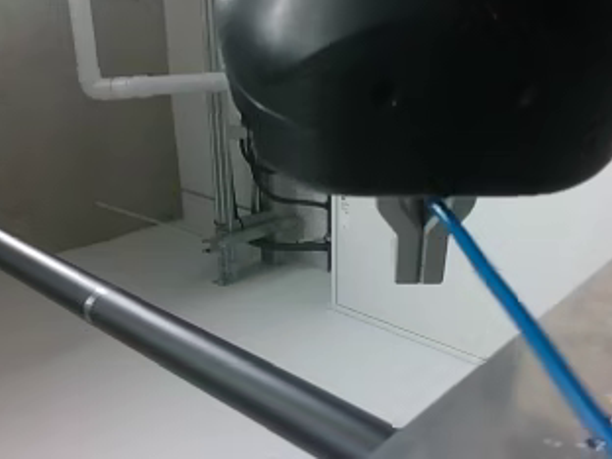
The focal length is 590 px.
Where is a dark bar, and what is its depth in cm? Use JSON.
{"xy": [297, 410], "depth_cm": 29.3}
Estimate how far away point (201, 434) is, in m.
1.264
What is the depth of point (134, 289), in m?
1.923
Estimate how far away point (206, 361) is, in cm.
33.3
